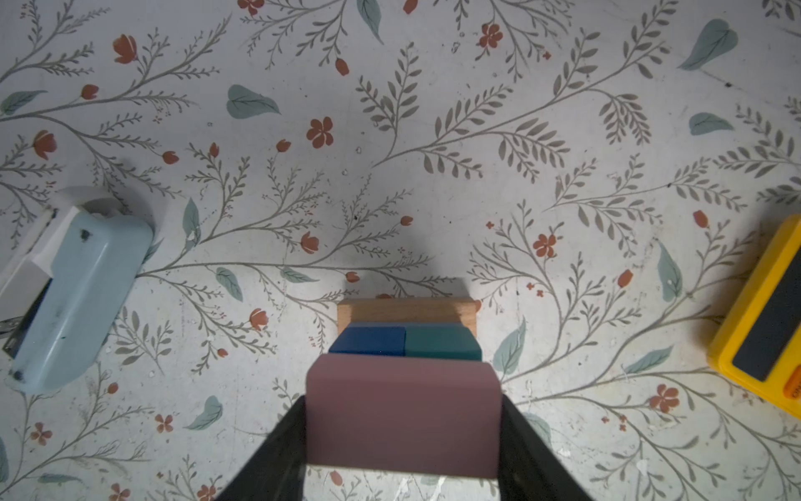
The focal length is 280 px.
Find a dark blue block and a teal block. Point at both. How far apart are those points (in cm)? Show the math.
Dark blue block: at (376, 340), depth ≈ 11.9 cm
Teal block: at (432, 340), depth ≈ 11.8 cm
Difference in the image plane ≈ 2.3 cm
Depth difference = 11.9 - 11.8 = 0.1 cm
Distance = sqrt(difference in the image plane^2 + depth difference^2) = sqrt(2.3^2 + 0.1^2) = 2.3 cm
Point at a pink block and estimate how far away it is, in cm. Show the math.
Location: (396, 413)
Opposite edges: (306, 409), (500, 420)
Size in the image = sqrt((500 - 306)^2 + (420 - 409)^2) = 194 px
Physical size ≈ 5.9 cm
Depth = focal length * physical size / size in the image = 280 * 5.9 / 194 = 8.5 cm
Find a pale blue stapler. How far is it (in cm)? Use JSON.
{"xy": [68, 275], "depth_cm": 14.4}
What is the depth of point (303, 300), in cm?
16.8
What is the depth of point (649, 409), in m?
0.161
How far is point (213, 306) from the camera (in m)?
0.171
